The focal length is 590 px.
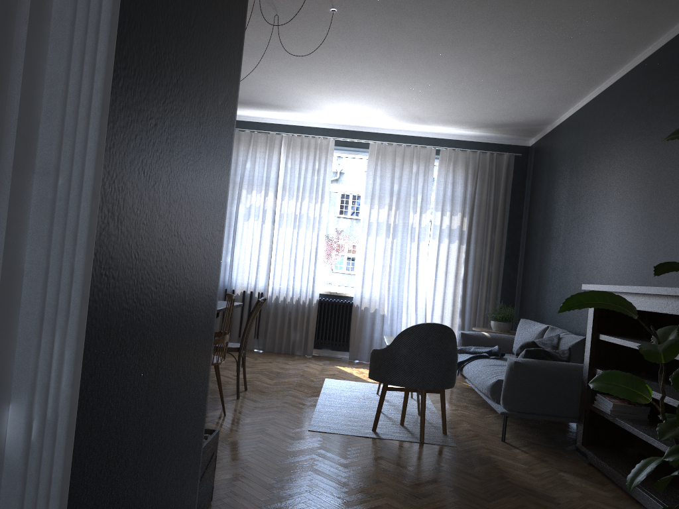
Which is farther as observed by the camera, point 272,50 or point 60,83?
point 272,50

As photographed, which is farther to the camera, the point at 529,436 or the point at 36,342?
the point at 529,436

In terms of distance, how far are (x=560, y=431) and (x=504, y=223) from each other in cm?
329

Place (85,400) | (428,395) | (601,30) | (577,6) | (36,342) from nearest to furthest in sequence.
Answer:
(36,342) → (85,400) → (577,6) → (601,30) → (428,395)

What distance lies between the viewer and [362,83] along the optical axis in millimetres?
5891

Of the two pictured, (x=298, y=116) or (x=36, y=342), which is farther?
(x=298, y=116)

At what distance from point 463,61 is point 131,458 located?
4567 mm

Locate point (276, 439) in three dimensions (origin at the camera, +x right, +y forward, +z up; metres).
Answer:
(-0.40, 3.69, -1.10)

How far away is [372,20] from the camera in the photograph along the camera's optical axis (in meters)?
4.43

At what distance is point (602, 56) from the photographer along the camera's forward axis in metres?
4.67

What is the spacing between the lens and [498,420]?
191 inches

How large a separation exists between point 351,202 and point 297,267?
3.89 ft

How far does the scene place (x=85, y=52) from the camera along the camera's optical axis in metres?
0.89

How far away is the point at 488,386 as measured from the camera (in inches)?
178

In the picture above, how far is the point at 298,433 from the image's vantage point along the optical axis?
3.89 metres

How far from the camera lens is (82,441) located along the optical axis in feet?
3.60

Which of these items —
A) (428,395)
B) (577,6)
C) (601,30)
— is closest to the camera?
(577,6)

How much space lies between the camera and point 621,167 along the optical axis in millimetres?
4745

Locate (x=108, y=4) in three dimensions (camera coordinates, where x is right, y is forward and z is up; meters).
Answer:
(-0.35, 0.90, 0.40)

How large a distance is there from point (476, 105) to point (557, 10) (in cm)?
227

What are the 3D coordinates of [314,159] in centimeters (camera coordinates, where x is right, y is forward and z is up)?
(-31, 742, 132)

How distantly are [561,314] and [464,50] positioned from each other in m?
2.72

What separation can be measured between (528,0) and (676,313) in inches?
88.5
